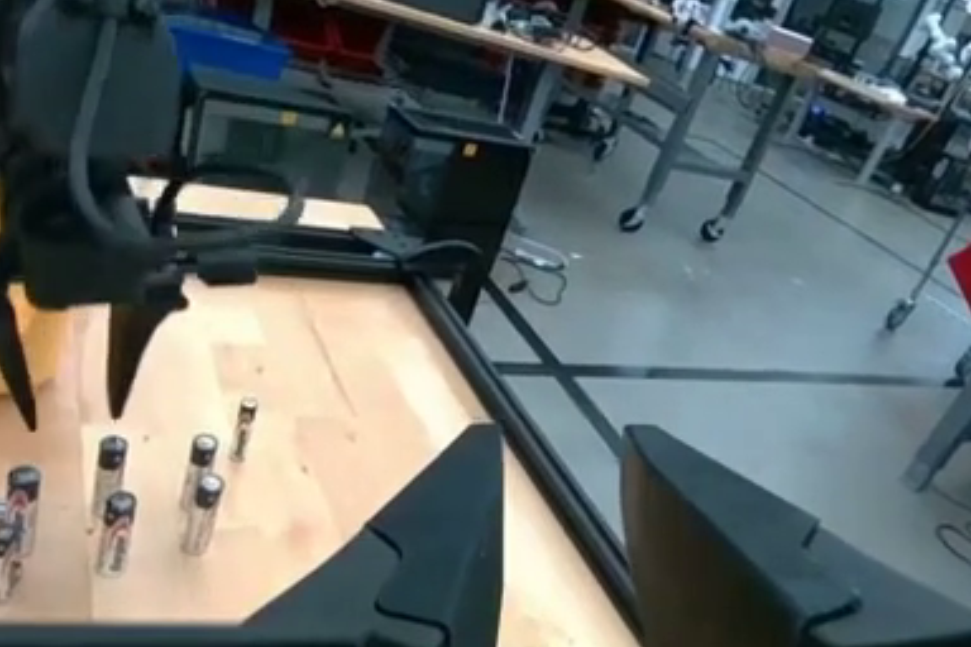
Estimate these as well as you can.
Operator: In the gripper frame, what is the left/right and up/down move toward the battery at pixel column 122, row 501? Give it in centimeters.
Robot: The gripper should go 18.8 cm left and 17.0 cm down.
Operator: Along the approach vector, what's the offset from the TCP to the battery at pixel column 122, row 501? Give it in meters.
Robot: Around 0.243 m forward.
